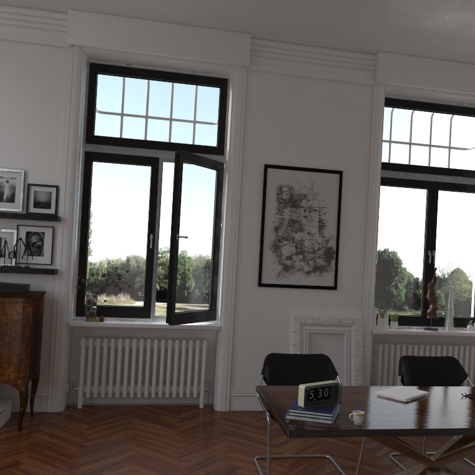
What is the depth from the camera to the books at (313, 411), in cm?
323.5
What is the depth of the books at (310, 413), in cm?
323.5
